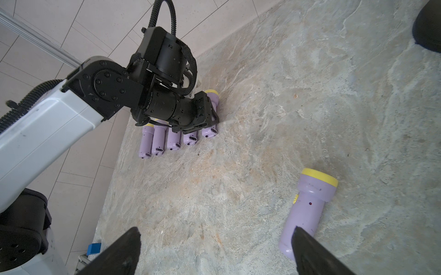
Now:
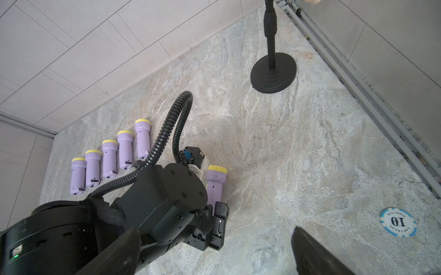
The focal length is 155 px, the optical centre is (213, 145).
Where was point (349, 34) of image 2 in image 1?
out of view
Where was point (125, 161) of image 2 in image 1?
[189, 136]
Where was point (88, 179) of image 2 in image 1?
[154, 146]
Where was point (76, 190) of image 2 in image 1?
[144, 155]
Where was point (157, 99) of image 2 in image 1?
[233, 66]
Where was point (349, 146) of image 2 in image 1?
out of view
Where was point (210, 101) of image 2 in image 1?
[315, 69]
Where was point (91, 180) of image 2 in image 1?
[156, 148]
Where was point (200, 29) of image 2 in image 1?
out of view
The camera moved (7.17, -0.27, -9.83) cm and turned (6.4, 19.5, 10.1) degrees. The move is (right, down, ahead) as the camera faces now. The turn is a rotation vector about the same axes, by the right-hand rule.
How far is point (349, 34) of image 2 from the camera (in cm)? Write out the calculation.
In image 1: out of view, so can't triangulate
Estimated depth ≈ 32.0 cm
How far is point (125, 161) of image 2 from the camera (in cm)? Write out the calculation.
In image 1: (189, 136)
Lens distortion: small
With the camera's turn undone = (189, 136) rotated by (-6.4, -19.5, -10.1) degrees = (130, 163)
Shift in x = 130 - 125 = 5 px, too small to triangulate
Estimated depth ≈ 48.5 cm
